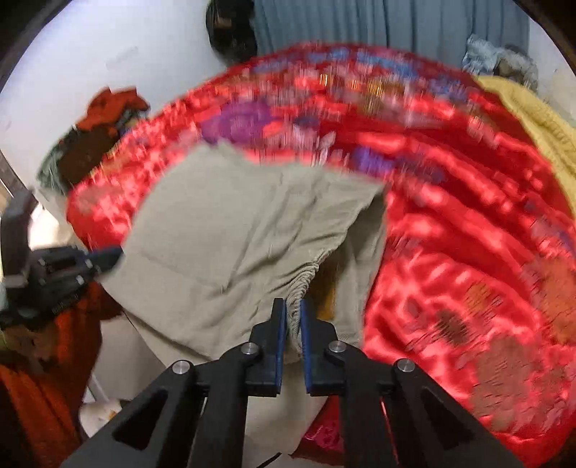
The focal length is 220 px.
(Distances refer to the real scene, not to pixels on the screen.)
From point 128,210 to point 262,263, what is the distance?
0.294 m

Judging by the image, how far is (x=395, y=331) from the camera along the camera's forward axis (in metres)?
0.149

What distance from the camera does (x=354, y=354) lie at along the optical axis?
7.3cm

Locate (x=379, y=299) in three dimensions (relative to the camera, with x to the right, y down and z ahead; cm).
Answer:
(7.2, 4.4, 16.7)

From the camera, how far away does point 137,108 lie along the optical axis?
3.642 feet

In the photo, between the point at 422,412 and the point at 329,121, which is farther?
the point at 329,121

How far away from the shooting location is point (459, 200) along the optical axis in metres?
0.202

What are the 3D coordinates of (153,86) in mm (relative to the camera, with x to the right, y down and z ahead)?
(-1386, -1602, 1502)

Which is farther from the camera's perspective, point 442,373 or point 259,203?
point 259,203

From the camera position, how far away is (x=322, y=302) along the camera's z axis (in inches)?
5.98

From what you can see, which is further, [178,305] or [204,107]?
[204,107]

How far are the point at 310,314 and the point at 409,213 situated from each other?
168 millimetres

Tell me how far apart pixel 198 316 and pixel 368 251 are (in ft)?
0.474

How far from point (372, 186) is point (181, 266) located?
187 mm

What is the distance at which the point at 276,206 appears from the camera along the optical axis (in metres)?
0.197

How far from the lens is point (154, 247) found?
0.197 meters

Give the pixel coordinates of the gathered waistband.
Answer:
(306, 279)

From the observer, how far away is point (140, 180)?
34.9 cm
